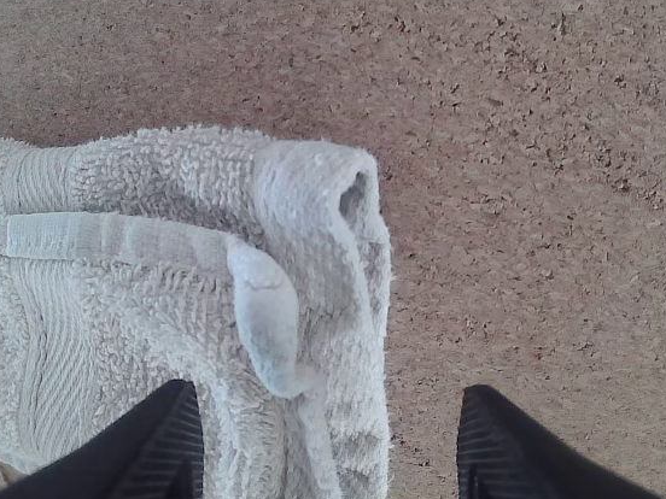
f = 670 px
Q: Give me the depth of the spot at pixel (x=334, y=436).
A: It's 110 millimetres away.
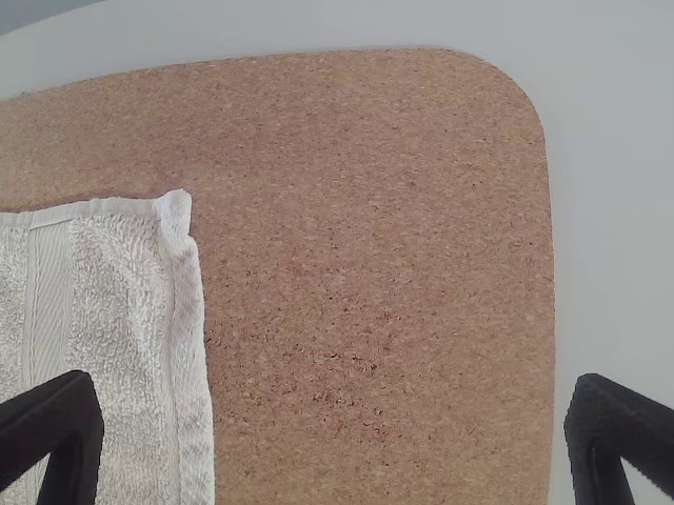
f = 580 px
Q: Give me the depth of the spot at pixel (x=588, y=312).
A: It's 194 millimetres away.
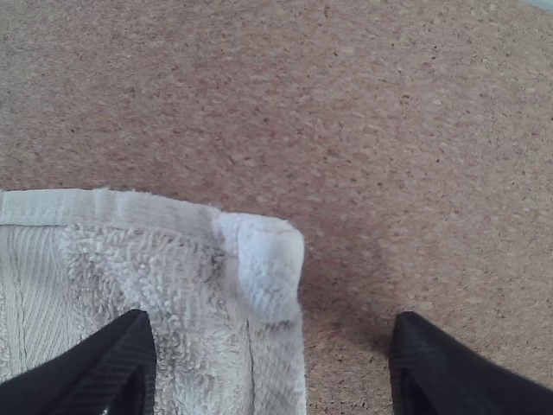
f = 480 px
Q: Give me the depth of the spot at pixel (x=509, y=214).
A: It's 100 millimetres away.
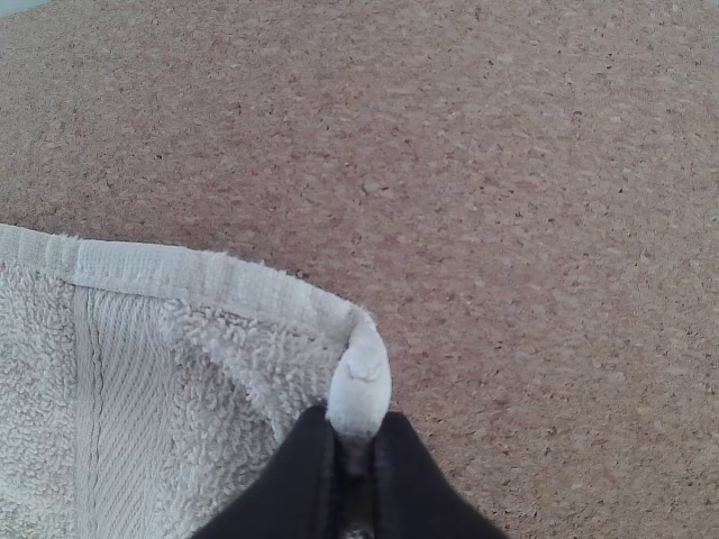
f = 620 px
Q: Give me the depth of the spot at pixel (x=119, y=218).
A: It's 120 millimetres away.
